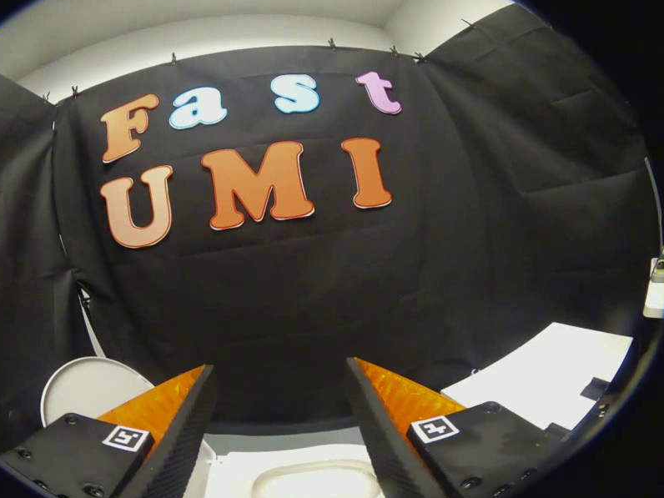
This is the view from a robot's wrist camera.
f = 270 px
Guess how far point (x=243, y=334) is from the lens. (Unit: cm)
101.4
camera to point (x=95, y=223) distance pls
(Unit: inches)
33.2
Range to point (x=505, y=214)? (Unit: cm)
111.5
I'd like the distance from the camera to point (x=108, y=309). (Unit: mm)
894
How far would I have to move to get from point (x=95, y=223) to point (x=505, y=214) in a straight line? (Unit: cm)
185.8
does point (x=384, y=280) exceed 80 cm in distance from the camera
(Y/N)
Y
